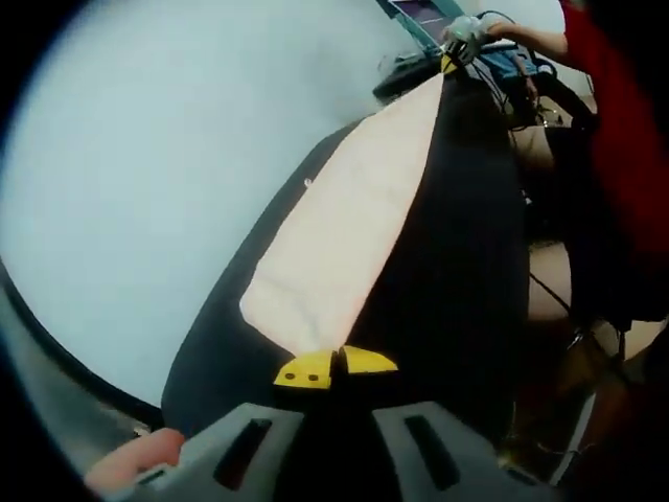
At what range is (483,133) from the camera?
0.26 m

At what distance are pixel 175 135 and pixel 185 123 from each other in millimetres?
53

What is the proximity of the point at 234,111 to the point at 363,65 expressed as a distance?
107.2cm

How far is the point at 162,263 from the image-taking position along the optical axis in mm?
473

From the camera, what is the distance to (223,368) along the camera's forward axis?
303 mm

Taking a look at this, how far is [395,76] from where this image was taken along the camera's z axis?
3.624 feet

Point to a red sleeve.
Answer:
(628, 127)

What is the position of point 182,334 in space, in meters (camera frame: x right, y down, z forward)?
(-0.469, 0.241, 0.503)

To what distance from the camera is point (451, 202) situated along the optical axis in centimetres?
22.4

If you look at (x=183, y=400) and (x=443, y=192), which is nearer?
(x=443, y=192)

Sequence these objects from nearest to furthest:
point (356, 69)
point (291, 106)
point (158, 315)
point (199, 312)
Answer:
point (158, 315) → point (199, 312) → point (291, 106) → point (356, 69)

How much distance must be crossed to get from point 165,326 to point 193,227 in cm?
30.8

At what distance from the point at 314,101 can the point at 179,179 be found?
684 millimetres

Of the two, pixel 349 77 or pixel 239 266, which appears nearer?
pixel 239 266

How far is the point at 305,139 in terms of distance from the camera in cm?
82.3

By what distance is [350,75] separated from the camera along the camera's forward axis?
101.2 centimetres

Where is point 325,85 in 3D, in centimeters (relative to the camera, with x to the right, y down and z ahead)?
(-7.4, -84.6, 88.3)

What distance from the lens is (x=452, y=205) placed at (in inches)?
8.71

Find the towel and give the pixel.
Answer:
(349, 225)
